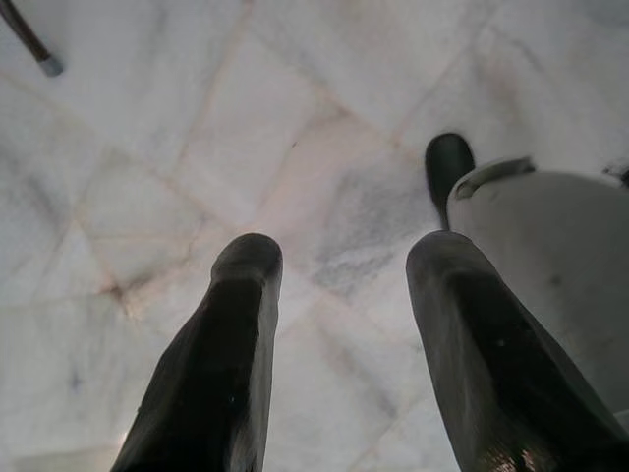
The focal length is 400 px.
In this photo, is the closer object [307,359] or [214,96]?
[214,96]

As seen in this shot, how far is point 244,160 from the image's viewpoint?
0.59m

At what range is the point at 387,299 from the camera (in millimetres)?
628

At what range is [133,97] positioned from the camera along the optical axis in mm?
576

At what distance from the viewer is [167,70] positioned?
56.2 centimetres

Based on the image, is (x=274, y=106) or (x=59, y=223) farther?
(x=59, y=223)

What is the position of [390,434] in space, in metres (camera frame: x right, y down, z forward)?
(0.131, 0.342, 0.692)

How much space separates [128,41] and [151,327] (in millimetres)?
453

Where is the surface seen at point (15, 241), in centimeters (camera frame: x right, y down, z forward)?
(-50.6, 0.2, 65.2)

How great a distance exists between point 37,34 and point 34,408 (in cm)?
66.8

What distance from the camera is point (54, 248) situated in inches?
25.62

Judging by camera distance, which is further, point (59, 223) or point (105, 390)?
point (105, 390)

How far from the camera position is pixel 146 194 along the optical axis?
0.61 meters

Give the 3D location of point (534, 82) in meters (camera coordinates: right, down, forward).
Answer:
(0.298, -0.216, 0.532)

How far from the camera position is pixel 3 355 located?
72.0 centimetres

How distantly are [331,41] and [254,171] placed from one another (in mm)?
212

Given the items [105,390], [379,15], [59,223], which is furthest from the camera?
[105,390]

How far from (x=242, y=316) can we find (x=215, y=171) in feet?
1.84

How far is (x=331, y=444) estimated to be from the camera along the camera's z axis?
27.81 inches

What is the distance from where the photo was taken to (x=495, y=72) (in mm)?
533

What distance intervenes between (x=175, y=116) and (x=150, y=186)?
11.5cm

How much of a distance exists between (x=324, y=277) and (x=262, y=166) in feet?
0.65

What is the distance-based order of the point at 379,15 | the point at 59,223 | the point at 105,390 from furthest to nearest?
1. the point at 105,390
2. the point at 59,223
3. the point at 379,15
